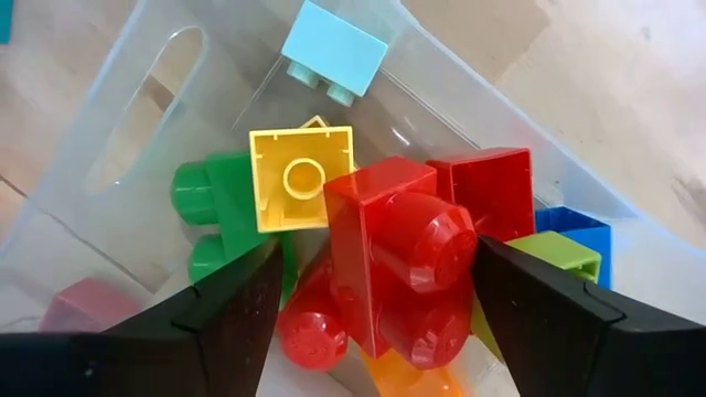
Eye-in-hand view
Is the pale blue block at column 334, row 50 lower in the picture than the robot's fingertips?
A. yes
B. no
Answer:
B
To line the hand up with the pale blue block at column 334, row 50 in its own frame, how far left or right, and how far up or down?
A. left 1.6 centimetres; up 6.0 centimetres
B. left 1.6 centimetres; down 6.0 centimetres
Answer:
A
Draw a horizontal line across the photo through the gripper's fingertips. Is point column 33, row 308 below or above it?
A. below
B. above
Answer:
A
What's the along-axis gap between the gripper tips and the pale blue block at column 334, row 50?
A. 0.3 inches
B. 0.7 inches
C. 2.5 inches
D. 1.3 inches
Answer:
D
